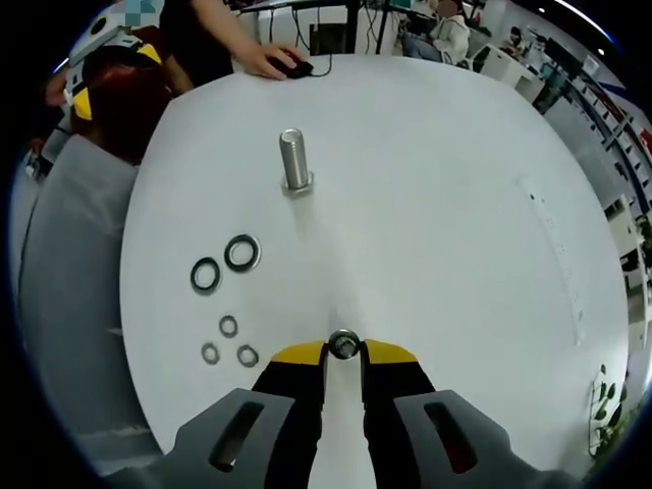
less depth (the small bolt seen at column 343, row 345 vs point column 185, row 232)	The small bolt seen at column 343, row 345
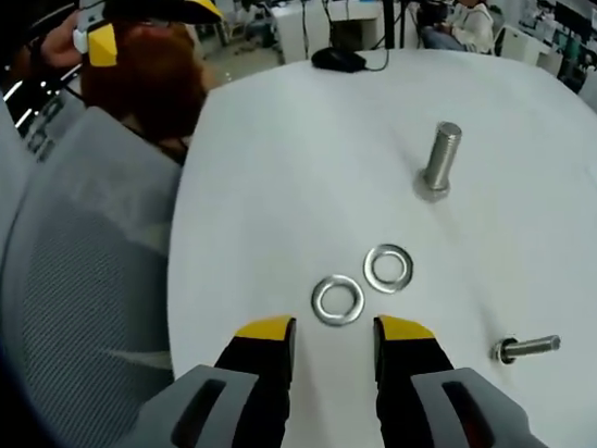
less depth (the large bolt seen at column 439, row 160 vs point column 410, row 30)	The large bolt seen at column 439, row 160
